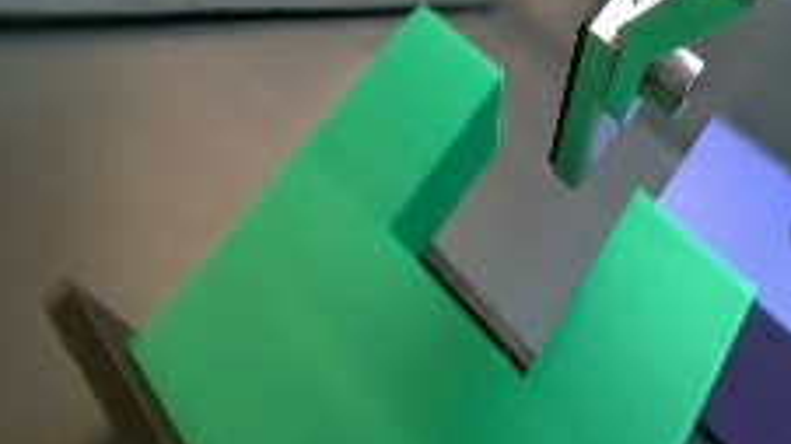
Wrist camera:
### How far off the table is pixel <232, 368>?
4.0cm

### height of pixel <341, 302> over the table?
5.5cm

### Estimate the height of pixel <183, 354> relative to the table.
3.6cm

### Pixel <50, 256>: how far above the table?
0.0cm

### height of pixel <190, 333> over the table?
3.8cm

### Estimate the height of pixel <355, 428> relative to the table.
4.8cm

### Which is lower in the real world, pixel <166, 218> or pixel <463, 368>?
Pixel <166, 218>

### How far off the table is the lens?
13.7cm

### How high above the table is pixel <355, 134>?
7.1cm

